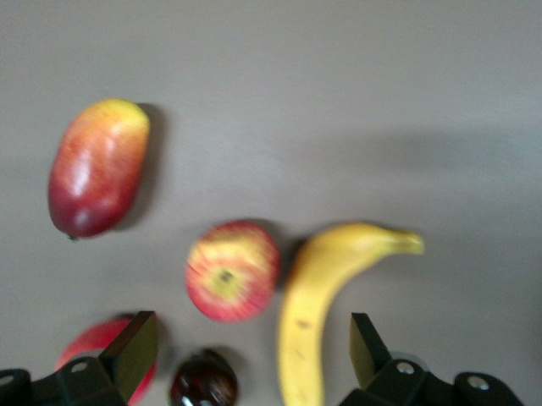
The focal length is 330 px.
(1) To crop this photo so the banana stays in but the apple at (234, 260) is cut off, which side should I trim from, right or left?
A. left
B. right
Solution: A
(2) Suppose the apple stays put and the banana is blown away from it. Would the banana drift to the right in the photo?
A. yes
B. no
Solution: A
